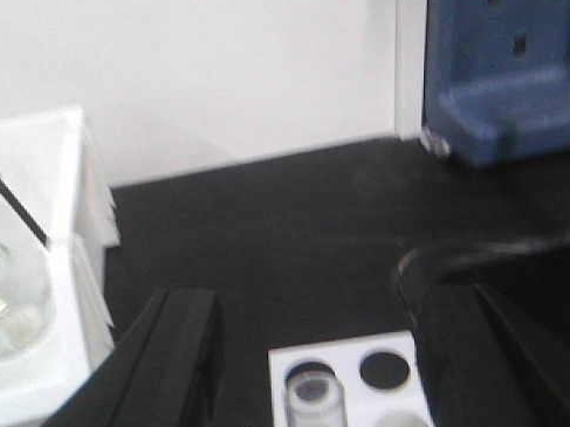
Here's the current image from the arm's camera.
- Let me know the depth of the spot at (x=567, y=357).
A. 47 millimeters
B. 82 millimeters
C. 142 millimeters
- B
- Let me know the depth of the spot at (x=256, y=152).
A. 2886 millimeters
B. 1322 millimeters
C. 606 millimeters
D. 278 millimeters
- C
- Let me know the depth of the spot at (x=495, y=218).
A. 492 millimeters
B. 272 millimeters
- A
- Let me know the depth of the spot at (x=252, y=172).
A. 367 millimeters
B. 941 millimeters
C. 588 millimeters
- C
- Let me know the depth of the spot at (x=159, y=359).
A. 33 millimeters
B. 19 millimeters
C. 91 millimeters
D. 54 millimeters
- C
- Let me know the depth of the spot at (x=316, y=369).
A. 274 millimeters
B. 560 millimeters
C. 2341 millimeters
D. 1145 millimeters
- A
